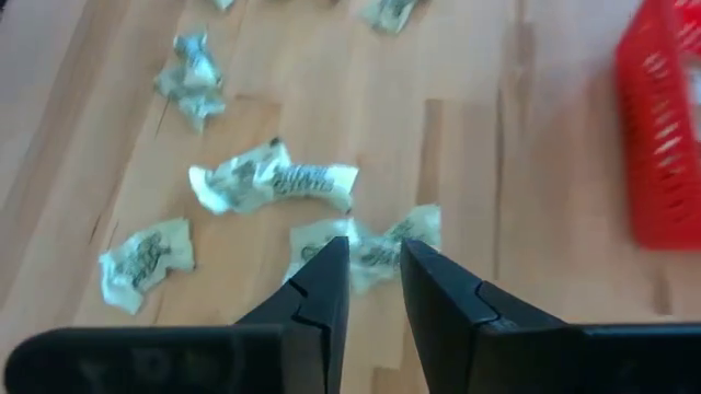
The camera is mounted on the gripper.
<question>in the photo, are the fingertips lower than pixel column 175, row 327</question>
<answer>No.</answer>
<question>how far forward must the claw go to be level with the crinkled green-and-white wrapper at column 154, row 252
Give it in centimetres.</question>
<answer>The crinkled green-and-white wrapper at column 154, row 252 lies ahead of the gripper tips, along the gripper axis, by 7.5 centimetres.</answer>
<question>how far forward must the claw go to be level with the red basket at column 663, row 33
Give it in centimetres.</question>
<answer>The red basket at column 663, row 33 lies ahead of the gripper tips, along the gripper axis, by 8.8 centimetres.</answer>
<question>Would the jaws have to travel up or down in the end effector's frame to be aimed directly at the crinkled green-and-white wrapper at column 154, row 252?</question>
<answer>To aim directly at the crinkled green-and-white wrapper at column 154, row 252, the end effector must shift, in its own frame, down.</answer>
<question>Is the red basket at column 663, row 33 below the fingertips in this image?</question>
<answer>No.</answer>
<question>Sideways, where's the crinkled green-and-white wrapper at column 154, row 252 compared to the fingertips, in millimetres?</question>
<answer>With respect to the gripper tips, the lateral displacement of the crinkled green-and-white wrapper at column 154, row 252 is 117 millimetres to the left.</answer>
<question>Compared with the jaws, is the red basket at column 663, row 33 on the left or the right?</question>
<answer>Relative to the gripper, the red basket at column 663, row 33 is on the right.</answer>
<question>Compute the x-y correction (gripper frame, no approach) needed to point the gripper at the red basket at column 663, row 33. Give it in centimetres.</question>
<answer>The sideways and vertical offset from the gripper's axis to the red basket at column 663, row 33 is 13.8 centimetres to the right and 6.9 centimetres up.</answer>
